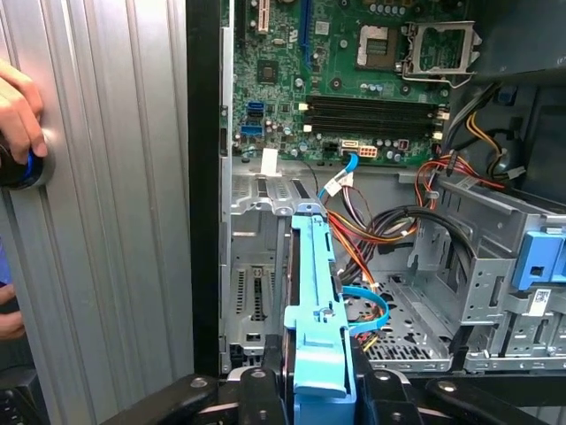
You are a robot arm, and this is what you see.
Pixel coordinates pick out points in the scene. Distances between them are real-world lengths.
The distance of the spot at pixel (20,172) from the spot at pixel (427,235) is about 0.43 meters.
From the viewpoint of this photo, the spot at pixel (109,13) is 0.34 meters away.
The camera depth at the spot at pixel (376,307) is 0.38 meters.
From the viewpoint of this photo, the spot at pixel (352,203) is 0.39 meters away.
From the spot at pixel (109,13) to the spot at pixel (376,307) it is 0.41 meters.
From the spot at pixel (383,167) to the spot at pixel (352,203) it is 0.06 meters.
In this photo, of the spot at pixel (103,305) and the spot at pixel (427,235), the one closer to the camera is the spot at pixel (427,235).
